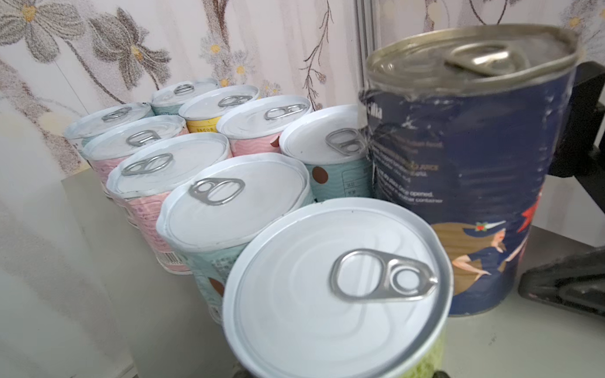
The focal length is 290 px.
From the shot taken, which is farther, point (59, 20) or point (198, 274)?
point (59, 20)

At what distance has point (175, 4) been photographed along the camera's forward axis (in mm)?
512

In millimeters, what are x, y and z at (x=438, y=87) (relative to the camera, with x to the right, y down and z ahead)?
(39, -27, 82)

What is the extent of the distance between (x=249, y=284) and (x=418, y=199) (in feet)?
0.21

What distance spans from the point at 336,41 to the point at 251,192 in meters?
0.68

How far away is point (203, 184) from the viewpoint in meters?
0.17

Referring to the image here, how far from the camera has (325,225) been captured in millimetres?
110

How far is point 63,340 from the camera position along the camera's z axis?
514 mm

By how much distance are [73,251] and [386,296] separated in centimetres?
56.5

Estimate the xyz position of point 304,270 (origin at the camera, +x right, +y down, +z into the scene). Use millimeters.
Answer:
(1, 25, 96)

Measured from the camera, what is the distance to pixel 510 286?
0.401ft

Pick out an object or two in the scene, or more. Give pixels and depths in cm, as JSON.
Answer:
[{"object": "green can", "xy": [342, 318], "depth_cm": 8.0}]

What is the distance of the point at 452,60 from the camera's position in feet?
0.31

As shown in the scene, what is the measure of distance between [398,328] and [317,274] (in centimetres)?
3.0

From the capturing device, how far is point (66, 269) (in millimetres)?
497

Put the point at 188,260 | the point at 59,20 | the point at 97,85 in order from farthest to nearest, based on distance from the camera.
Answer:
the point at 97,85 → the point at 59,20 → the point at 188,260

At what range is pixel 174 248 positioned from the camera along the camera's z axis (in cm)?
13.5

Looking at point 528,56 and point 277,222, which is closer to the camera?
point 528,56
